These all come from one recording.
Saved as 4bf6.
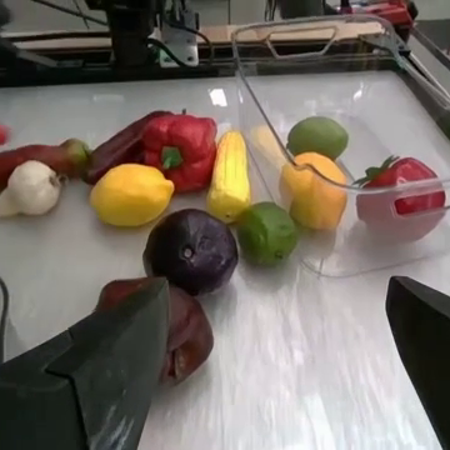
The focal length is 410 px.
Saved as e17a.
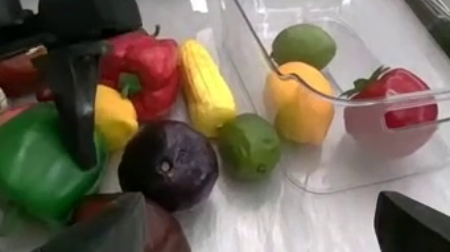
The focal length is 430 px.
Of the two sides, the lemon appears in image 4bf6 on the left.
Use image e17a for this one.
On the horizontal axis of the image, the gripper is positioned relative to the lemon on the left.
